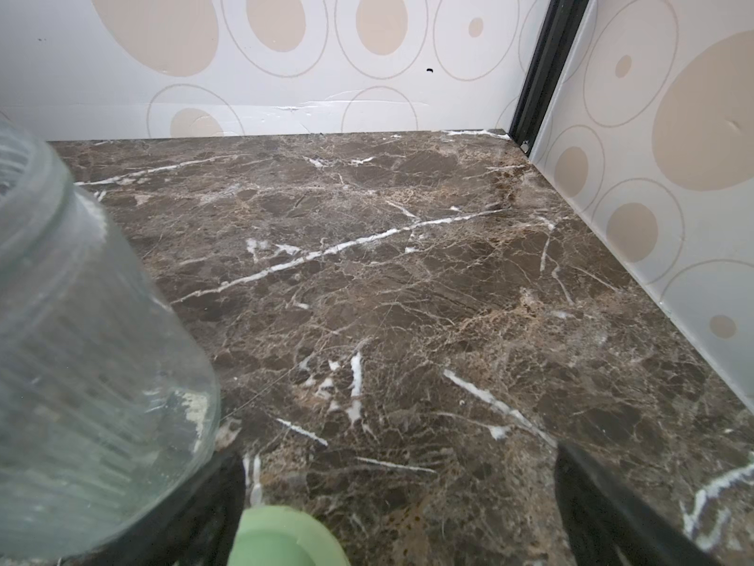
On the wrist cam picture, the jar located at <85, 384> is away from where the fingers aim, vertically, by 3.3 cm up.
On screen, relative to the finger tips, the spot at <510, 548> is lower.
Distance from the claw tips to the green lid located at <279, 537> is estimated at 7.6 cm.
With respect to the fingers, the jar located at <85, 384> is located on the left.
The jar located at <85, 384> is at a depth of 7.7 cm.
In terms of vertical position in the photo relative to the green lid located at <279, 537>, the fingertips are further up.
